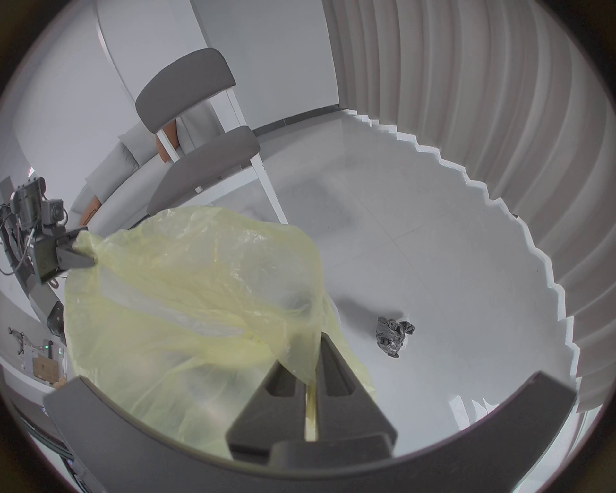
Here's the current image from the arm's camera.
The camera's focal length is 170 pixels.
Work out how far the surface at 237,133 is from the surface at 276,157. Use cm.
Roughly 78.3 cm
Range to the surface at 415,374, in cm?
Roughly 37.8 cm
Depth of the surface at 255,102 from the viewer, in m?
Roughly 1.322 m
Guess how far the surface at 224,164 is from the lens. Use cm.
Roughly 37.0 cm
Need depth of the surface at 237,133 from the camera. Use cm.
Roughly 49.4 cm
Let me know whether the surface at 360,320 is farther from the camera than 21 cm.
Yep
